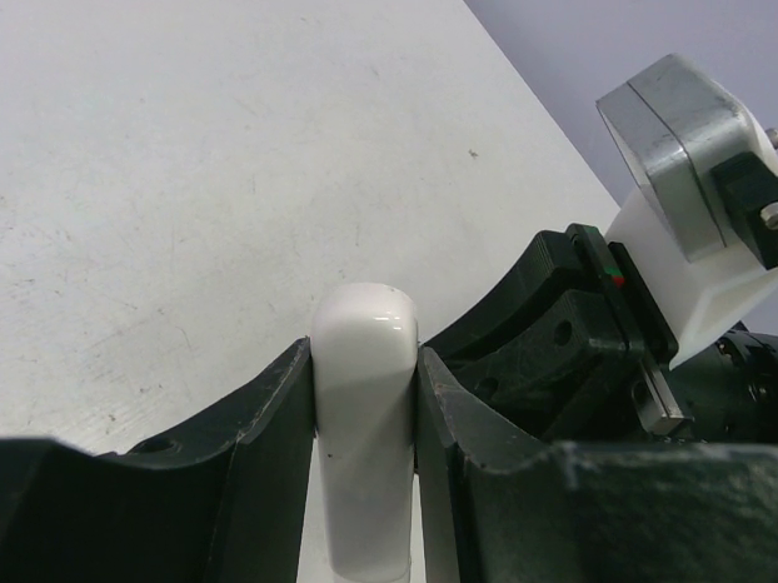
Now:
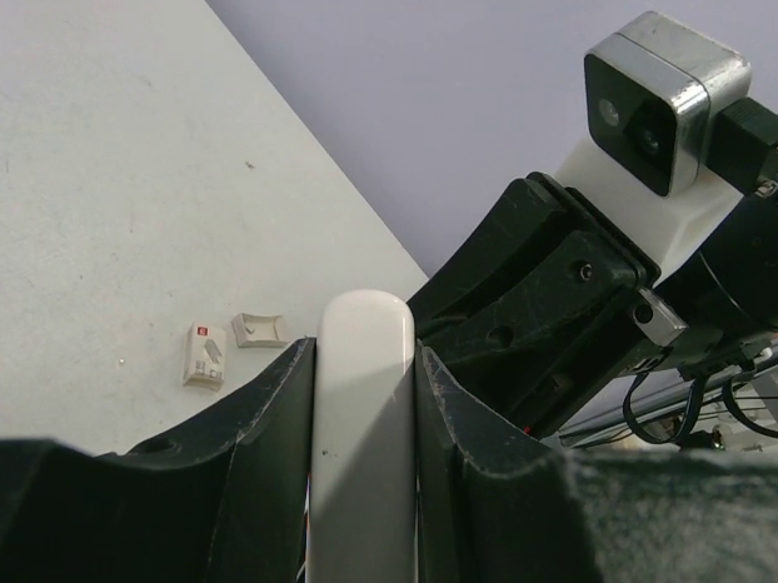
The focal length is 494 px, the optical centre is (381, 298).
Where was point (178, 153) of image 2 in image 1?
[402, 149]
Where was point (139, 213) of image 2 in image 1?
[364, 223]
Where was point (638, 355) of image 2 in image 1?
moved
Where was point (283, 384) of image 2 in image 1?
on the gripper
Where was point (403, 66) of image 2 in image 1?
[670, 13]
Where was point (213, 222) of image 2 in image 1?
[434, 225]
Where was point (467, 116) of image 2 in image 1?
[759, 74]
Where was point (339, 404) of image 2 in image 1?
moved
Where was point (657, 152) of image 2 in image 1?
moved
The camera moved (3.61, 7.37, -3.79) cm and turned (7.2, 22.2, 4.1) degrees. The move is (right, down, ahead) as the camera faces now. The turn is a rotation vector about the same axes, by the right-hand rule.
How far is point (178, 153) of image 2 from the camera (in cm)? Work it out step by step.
Same point in image 1: (402, 149)
Lens distortion: small
Corrected for the turn = (402, 149) rotated by (-7.2, -22.2, -4.1) degrees = (197, 214)
Parallax in y = 214 - 153 = 61 px
Pixels from centre = 214 - 298 = -84 px
Depth = (focal length * move down - pixels from centre * move ahead) / parallax = (494 * 7.37 - (-84) * (-3.79)) / 61 = (3640.78 - 318.36) / 61 = 3322.42 / 61 = 54.5 cm
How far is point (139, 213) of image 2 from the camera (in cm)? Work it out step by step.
Same point in image 1: (364, 223)
Lens distortion: small
Corrected for the turn = (364, 223) rotated by (-7.2, -22.2, -4.1) degrees = (157, 291)
Parallax in y = 291 - 213 = 78 px
Pixels from centre = 291 - 298 = -7 px
Depth = (focal length * move down - pixels from centre * move ahead) / parallax = (494 * 7.37 - (-7) * (-3.79)) / 78 = (3640.78 - 26.53) / 78 = 3614.25 / 78 = 46.3 cm
